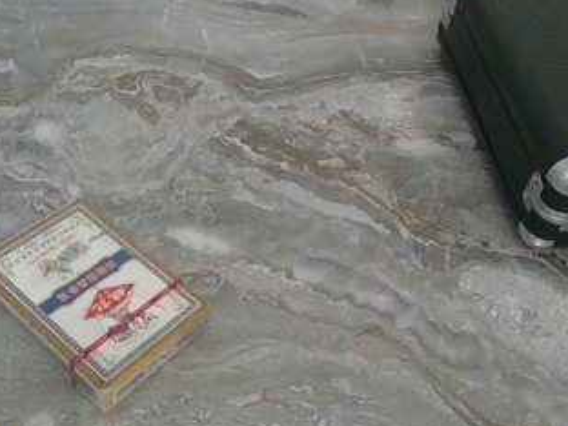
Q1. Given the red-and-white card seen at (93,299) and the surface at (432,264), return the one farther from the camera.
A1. the surface at (432,264)

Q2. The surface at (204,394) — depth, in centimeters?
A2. 31 centimeters

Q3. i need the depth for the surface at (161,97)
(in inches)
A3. 17 inches

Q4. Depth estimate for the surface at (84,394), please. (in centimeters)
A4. 31 centimeters

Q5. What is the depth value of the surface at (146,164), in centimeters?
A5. 40 centimeters

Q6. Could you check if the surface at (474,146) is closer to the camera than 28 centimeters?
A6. no

